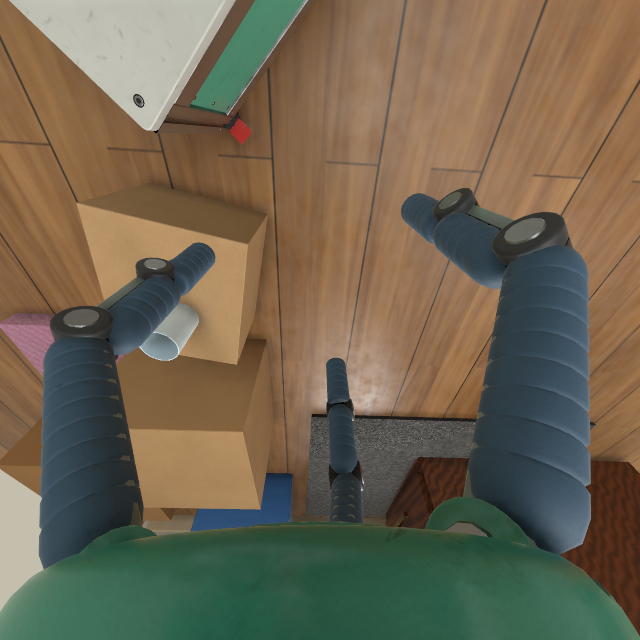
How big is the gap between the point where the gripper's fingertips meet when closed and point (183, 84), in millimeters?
287

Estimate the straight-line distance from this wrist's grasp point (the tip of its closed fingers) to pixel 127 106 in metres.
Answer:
0.305

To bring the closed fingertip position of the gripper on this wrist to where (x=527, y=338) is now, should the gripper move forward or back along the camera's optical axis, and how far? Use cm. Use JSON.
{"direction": "back", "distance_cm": 11.6}

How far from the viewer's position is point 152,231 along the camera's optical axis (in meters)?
0.443

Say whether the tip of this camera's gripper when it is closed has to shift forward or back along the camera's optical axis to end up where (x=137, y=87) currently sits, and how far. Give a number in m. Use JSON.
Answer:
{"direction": "forward", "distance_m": 0.094}

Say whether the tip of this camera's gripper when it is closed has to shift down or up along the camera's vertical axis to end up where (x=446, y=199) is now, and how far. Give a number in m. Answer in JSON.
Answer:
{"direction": "up", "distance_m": 0.026}

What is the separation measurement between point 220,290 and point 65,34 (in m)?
0.347

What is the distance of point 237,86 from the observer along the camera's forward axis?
0.399m

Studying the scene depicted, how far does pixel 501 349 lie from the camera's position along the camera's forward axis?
0.171 feet

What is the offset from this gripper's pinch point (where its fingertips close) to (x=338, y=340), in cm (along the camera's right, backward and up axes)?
(6.6, -71.6, -9.3)

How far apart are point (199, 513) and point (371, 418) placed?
40.48 inches

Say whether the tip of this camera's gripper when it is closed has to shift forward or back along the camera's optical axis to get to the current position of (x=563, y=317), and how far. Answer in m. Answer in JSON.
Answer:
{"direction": "back", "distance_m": 0.117}

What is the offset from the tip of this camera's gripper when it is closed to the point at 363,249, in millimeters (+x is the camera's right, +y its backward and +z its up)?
(120, -524, 170)

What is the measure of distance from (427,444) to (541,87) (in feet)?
4.306

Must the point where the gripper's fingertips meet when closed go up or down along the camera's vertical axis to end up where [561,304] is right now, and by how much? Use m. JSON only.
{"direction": "down", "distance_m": 0.019}

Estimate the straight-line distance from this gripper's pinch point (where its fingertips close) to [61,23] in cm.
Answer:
35.2

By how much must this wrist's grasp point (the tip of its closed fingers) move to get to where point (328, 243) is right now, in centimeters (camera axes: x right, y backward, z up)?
(2.5, -51.4, 18.4)

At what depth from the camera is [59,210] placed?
0.629 meters

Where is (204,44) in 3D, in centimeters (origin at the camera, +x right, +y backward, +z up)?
(-11.3, -24.8, 26.9)

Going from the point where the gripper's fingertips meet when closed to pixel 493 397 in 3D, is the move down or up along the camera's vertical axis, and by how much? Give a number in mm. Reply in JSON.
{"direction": "down", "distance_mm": 36}
